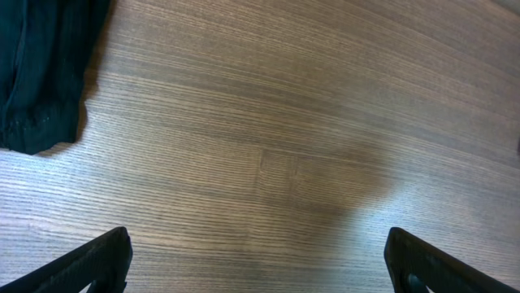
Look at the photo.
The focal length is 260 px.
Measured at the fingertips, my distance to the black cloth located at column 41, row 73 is 7.0 in.
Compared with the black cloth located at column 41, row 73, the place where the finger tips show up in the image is lower.
